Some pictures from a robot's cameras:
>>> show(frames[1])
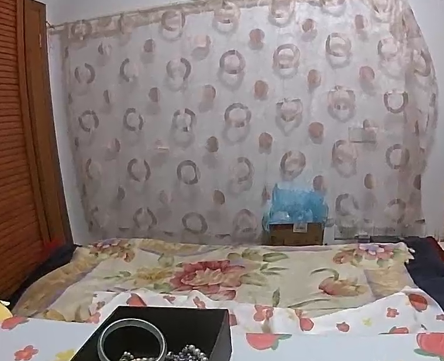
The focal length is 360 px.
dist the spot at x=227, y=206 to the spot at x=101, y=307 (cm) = 133
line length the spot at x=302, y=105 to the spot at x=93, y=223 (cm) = 158
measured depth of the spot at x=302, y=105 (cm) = 208
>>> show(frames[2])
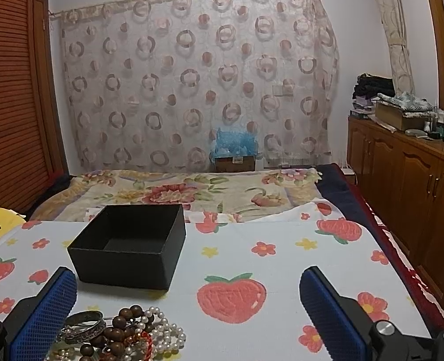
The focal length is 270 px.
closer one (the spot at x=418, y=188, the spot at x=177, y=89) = spot at x=418, y=188
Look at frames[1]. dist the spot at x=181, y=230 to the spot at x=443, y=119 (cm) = 182
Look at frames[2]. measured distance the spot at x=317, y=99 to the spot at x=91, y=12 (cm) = 204
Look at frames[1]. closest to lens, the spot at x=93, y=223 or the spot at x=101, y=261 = spot at x=101, y=261
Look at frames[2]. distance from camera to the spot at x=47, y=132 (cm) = 125
